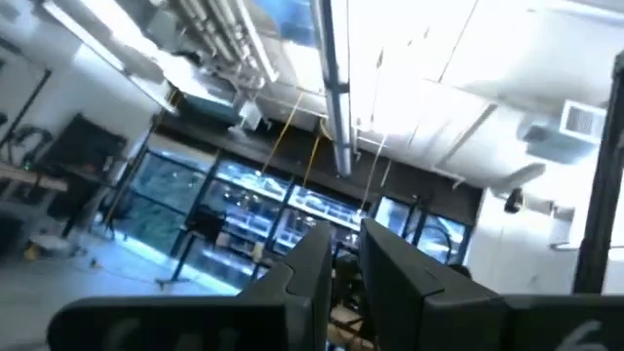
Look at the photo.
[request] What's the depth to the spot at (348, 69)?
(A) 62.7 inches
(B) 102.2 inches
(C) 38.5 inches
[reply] B
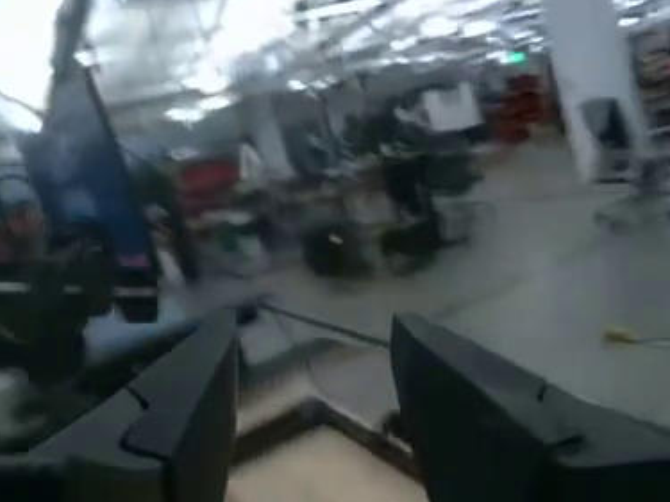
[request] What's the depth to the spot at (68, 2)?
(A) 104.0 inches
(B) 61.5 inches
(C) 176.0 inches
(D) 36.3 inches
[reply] A
